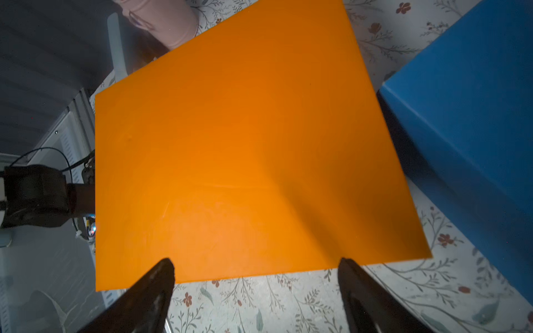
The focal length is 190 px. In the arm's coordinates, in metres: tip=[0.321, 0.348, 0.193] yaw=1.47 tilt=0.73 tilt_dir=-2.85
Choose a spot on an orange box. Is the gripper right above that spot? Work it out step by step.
Orange box: pixel (252, 179)
Going straight down, the gripper lands at: (285, 244)
Offset right in the image ≈ -0.029 m
Offset up in the image ≈ 0.052 m
Image right, in the arm's axes = (cos(yaw), sin(yaw)) = (cos(1.47), sin(1.47)) = (0.101, 0.995)
Image up, in the arm's axes = (-sin(yaw), cos(yaw)) = (-0.995, 0.101)
Move = offset right * image right + offset up * image up = -0.029 * (0.101, 0.995) + 0.052 * (-0.995, 0.101) = (-0.055, -0.024) m
Goal = tip + move = (0.321, 0.348) + (-0.055, -0.024) = (0.266, 0.324) m
Length of the move = sqrt((-0.055)^2 + (-0.024)^2) = 0.060 m
Lined up (within 0.02 m)? 0.060 >= 0.02, so no
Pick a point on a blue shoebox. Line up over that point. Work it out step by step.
Blue shoebox: pixel (458, 97)
Going straight down, the gripper lands at: (285, 244)
Offset right in the image ≈ 0.125 m
Offset up in the image ≈ 0.099 m
Image right, in the arm's axes = (cos(yaw), sin(yaw)) = (cos(1.47), sin(1.47)) = (0.101, 0.995)
Image up, in the arm's axes = (-sin(yaw), cos(yaw)) = (-0.995, 0.101)
Move = offset right * image right + offset up * image up = 0.125 * (0.101, 0.995) + 0.099 * (-0.995, 0.101) = (-0.086, 0.134) m
Goal = tip + move = (0.321, 0.348) + (-0.086, 0.134) = (0.235, 0.482) m
Length of the move = sqrt((-0.086)^2 + 0.134^2) = 0.159 m
Lined up to begin with (within 0.02 m)? 0.159 >= 0.02, so no
